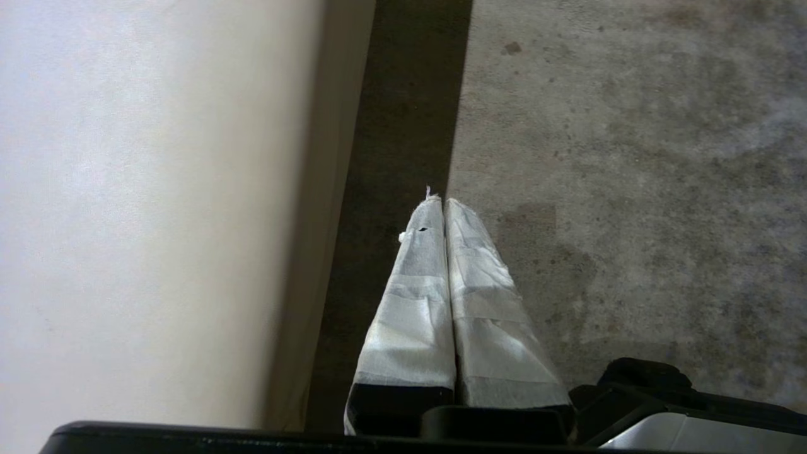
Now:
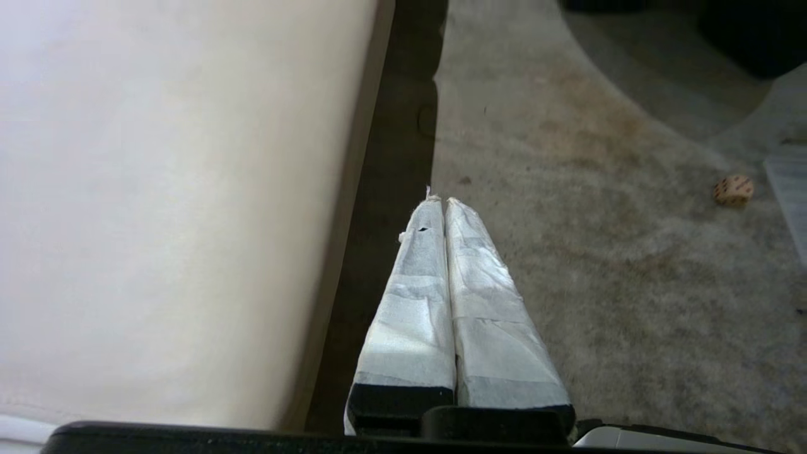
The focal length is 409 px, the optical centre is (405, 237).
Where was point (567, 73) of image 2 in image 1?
out of view
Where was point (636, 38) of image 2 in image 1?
out of view
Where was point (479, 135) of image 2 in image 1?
out of view
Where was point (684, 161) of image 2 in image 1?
out of view
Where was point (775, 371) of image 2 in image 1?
out of view
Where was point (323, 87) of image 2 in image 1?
out of view
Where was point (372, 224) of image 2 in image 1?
[390, 112]
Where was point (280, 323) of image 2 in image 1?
[215, 397]
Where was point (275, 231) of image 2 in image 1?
[189, 245]
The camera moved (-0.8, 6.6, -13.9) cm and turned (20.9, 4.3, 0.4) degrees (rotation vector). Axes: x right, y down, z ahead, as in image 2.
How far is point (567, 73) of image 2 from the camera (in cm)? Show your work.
Match in image 1: out of view, so can't triangulate
Estimated depth: about 97.4 cm
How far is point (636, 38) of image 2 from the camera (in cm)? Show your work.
Match in image 1: out of view, so can't triangulate
Estimated depth: about 105.1 cm
